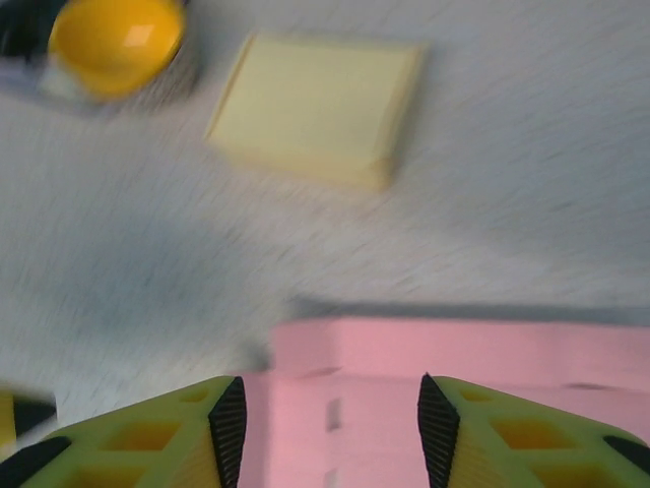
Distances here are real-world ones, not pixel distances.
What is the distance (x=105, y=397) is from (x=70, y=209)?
0.19 m

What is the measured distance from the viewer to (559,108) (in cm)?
29.5

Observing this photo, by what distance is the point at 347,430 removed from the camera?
0.886 ft

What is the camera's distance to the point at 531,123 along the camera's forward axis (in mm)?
298

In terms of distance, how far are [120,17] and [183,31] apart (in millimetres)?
77

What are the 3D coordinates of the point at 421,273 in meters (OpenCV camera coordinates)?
(0.069, 0.019, 0.288)

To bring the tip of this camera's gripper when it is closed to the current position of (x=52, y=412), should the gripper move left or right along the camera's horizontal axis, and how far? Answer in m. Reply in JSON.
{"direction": "left", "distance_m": 0.170}

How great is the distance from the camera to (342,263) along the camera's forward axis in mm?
306

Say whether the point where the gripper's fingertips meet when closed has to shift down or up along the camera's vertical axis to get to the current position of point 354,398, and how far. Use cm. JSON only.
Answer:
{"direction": "down", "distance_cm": 6.9}

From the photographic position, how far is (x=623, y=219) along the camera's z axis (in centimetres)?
26.2

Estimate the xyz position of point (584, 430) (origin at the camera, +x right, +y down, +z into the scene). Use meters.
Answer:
(0.042, 0.029, 0.063)

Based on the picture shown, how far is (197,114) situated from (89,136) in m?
0.13

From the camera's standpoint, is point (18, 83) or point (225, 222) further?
point (18, 83)

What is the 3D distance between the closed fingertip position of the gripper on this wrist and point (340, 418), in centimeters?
19.9

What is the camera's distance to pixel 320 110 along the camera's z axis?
30.2 centimetres

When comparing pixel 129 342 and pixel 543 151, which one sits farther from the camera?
pixel 129 342

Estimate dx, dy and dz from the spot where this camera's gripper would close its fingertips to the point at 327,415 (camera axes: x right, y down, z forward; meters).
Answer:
(-0.001, 0.082, 0.184)

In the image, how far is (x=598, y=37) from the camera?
11.94 inches

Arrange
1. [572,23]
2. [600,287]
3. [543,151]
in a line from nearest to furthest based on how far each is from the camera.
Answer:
[600,287] → [543,151] → [572,23]

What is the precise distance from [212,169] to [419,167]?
7.35 inches

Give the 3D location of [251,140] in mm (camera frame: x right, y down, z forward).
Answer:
(-59, -84, 311)

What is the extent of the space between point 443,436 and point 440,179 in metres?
0.25

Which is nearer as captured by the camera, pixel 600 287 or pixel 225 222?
pixel 600 287

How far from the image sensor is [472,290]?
27.5 centimetres

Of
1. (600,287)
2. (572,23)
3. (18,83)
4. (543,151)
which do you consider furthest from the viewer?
(18,83)

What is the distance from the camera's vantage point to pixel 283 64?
0.32 meters

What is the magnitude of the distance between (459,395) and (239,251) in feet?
0.91
